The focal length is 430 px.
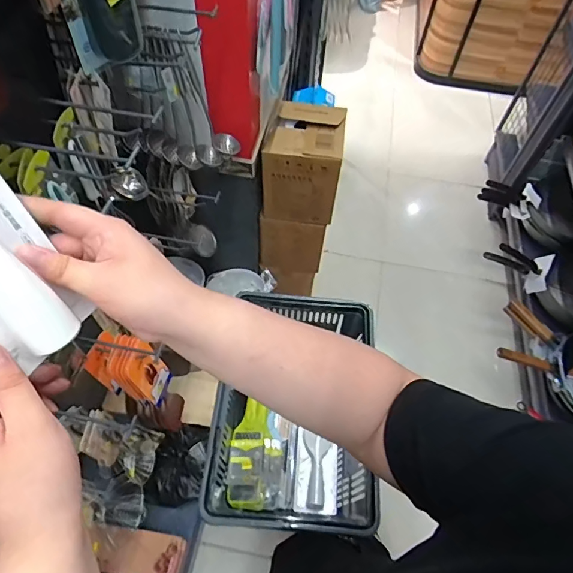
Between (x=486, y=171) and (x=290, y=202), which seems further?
(x=486, y=171)

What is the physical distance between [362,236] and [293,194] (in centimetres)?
90.3

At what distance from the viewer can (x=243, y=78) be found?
3.034 feet

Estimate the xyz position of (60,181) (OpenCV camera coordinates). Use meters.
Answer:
(-0.335, -0.155, 0.633)

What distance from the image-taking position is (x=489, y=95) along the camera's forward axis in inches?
97.99

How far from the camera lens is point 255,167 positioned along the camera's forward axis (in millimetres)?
1158

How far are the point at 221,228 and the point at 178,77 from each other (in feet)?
1.801

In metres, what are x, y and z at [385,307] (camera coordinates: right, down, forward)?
(0.433, 0.091, 1.871)

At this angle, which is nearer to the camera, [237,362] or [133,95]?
[237,362]

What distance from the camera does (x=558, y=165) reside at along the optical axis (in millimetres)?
1717

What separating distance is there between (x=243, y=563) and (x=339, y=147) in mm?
1289

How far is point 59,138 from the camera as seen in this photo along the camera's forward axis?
60.5 cm

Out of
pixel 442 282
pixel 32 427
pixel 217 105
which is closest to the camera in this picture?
pixel 32 427

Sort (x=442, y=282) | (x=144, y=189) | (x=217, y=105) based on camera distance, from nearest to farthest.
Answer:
(x=144, y=189) → (x=217, y=105) → (x=442, y=282)

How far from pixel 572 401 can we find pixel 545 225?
0.766 meters

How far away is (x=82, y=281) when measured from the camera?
11.63 inches

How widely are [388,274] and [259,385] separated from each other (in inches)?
60.73

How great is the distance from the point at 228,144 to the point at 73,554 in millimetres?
909

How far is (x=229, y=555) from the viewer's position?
133.8 cm

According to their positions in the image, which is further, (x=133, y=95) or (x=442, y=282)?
(x=442, y=282)

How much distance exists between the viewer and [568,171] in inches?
65.83

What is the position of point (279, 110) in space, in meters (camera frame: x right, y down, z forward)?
(-0.021, -0.493, 1.193)

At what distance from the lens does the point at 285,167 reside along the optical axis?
1.169 metres
